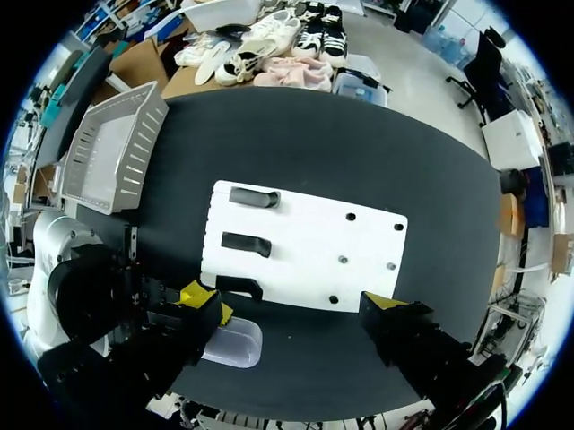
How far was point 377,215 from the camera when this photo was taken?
257 millimetres

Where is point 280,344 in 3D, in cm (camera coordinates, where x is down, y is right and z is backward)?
(19.6, -1.8, -26.6)

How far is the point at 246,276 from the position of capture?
258 mm

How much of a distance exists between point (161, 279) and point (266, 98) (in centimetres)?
36.4

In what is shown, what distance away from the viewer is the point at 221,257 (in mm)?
259

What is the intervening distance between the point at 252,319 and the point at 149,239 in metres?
0.228

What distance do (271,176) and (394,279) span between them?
0.246 metres

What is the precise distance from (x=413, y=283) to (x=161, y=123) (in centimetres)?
55.2

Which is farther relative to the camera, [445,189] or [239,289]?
[445,189]

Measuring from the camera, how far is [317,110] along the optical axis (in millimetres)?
269

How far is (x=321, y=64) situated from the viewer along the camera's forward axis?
434mm

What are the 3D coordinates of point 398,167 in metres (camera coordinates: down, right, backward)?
(-0.094, 0.177, -0.266)

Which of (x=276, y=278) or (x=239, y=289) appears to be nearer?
(x=239, y=289)

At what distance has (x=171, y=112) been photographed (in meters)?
0.274

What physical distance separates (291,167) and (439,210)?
0.271 m

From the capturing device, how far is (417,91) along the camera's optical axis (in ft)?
3.408

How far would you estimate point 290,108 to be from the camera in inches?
10.61

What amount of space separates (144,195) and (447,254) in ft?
1.880

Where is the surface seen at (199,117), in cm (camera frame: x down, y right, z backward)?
(-19.3, -16.4, -27.2)

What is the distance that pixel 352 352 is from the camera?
0.264 meters

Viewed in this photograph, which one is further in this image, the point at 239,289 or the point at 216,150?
the point at 216,150
